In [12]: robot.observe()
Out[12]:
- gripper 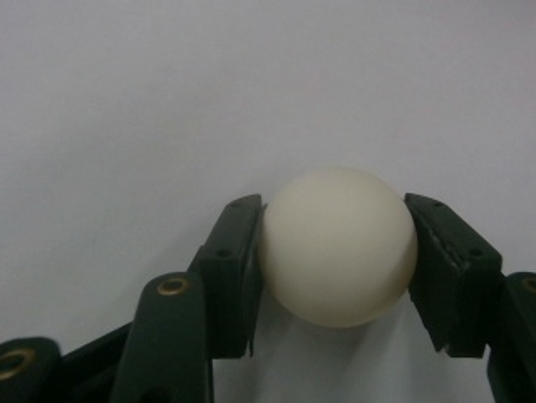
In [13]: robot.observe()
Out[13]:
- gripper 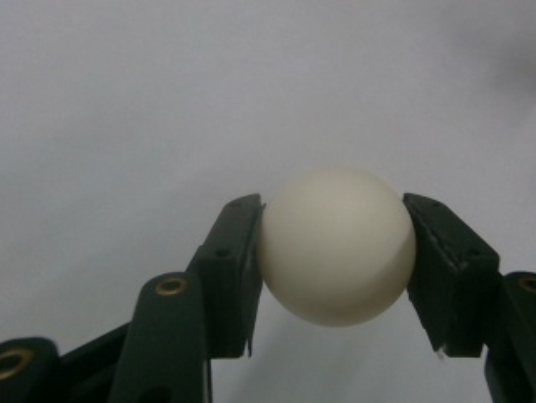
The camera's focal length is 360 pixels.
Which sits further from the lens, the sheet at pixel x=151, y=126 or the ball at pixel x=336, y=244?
sheet
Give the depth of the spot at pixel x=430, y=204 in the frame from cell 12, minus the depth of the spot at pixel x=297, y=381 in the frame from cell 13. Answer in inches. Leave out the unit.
-2.4
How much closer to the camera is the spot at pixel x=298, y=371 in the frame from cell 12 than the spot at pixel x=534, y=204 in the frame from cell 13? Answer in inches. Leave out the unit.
4.9
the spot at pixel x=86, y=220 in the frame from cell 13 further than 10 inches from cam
nope
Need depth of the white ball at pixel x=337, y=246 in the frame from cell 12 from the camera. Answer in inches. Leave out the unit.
2.9
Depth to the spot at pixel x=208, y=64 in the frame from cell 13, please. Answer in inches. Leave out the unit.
9.2
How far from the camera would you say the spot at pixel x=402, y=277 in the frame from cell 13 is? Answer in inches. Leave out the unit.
2.9
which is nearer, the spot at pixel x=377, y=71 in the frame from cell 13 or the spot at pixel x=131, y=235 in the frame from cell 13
spot at pixel x=131, y=235 in the frame from cell 13
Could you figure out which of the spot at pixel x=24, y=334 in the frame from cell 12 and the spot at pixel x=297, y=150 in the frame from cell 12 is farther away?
spot at pixel x=297, y=150 in the frame from cell 12
